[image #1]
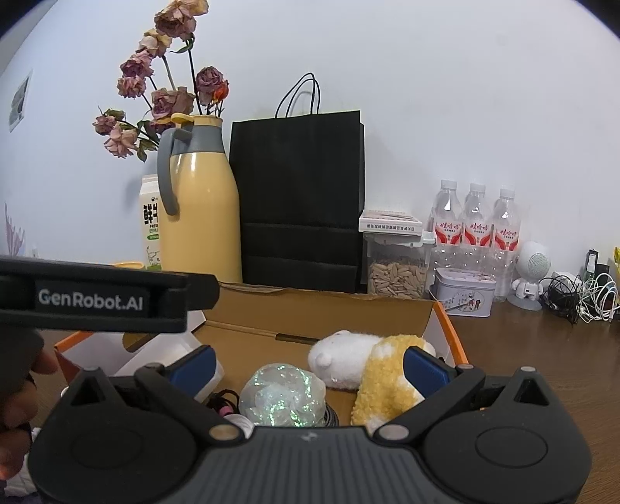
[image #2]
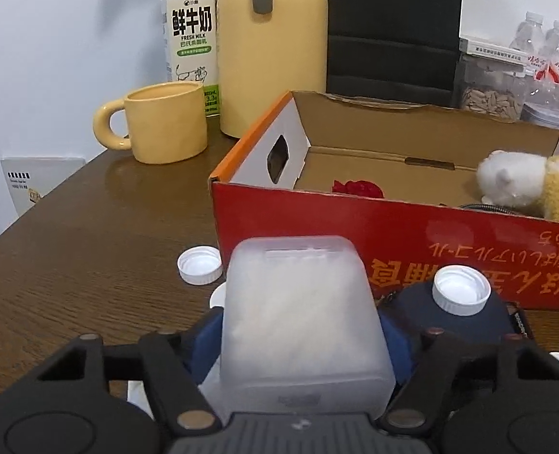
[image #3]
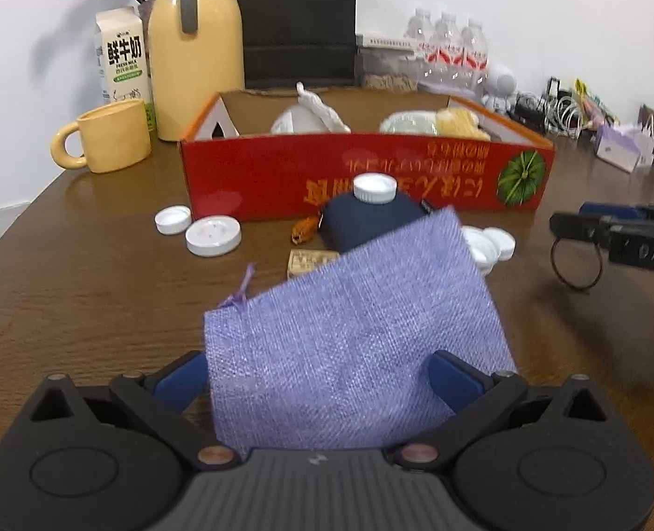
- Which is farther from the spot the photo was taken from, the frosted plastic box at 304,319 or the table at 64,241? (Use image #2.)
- Farther: the table
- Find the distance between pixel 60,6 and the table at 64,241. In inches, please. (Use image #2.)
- Close to 28.2 in.
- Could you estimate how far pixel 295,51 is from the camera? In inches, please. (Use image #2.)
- 14.5 in.
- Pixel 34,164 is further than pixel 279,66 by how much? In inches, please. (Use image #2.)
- Pixel 34,164 is farther by 19.2 in.
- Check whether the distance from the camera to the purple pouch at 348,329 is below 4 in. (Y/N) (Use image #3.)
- N
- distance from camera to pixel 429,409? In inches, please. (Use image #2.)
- Looks like 2.4 in.
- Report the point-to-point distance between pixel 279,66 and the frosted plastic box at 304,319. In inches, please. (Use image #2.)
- The distance is about 12.8 in.
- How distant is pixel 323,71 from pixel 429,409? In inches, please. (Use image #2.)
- approx 16.5 in
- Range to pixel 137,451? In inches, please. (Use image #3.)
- 2.1 in, roughly.
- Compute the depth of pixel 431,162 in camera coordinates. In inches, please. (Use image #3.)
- The depth is 9.9 in.
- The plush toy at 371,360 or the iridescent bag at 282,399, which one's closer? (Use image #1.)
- The iridescent bag is closer to the camera.
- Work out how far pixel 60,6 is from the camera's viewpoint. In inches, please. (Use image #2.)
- Estimated at 23.9 in.
